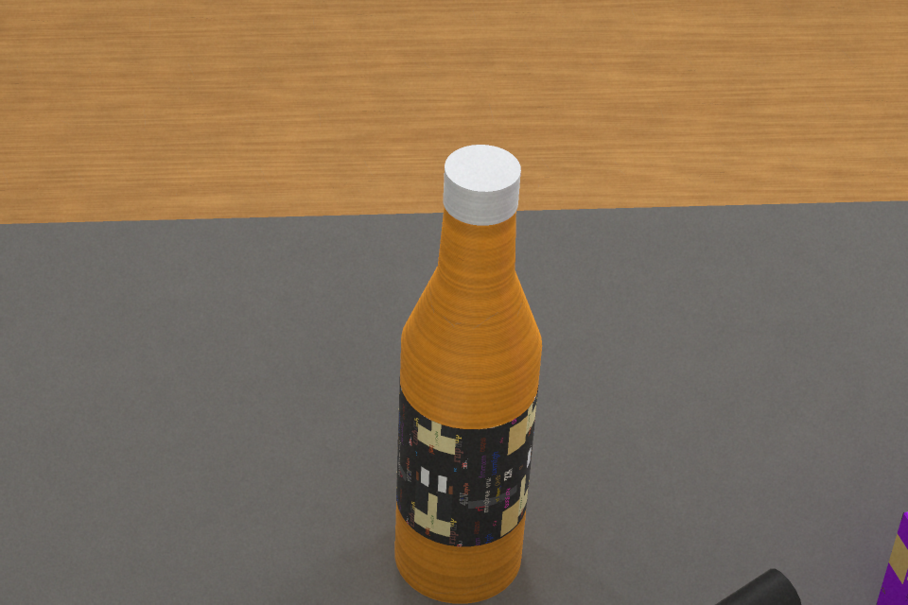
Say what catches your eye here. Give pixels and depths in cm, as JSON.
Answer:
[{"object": "bottle", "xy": [468, 394], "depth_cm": 79.1}]

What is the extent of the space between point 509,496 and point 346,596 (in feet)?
0.319

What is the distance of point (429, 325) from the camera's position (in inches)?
30.99

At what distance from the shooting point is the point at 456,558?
86.0 cm

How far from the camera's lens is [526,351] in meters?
0.795

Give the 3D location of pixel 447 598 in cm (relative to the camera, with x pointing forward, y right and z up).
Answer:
(87.9, -0.3, -13.7)

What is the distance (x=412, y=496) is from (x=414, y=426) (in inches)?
1.73

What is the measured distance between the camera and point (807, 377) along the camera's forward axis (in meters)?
1.003

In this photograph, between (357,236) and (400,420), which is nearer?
(400,420)

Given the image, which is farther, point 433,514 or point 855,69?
point 855,69

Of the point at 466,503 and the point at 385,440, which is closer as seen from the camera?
the point at 466,503

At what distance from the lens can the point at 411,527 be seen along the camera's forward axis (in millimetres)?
861

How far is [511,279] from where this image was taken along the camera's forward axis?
0.779 m

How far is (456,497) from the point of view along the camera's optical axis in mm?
833

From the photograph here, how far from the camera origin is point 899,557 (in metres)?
0.857

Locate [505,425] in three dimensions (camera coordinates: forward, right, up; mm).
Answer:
(809, 22, -52)

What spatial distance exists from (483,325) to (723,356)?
10.58 inches

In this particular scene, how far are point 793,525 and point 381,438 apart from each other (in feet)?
0.679
